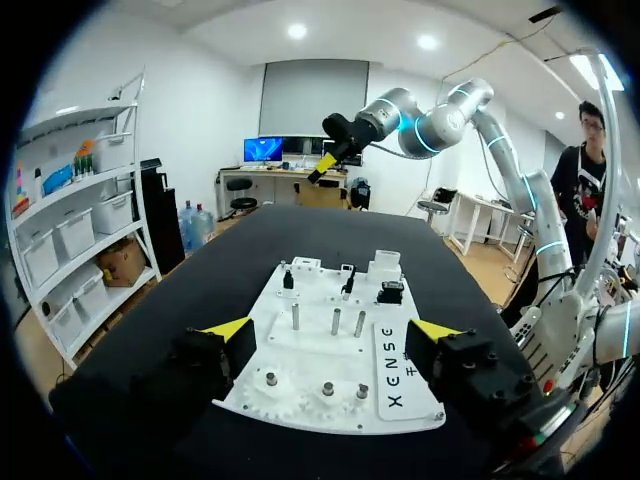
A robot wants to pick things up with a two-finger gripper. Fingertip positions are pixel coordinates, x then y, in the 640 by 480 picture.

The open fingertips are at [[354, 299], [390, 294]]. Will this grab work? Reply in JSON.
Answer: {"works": false, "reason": "slips"}

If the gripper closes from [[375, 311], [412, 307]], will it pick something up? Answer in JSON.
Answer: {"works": false, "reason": "misses"}

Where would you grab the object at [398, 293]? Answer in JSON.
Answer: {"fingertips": [[371, 302], [405, 296]]}

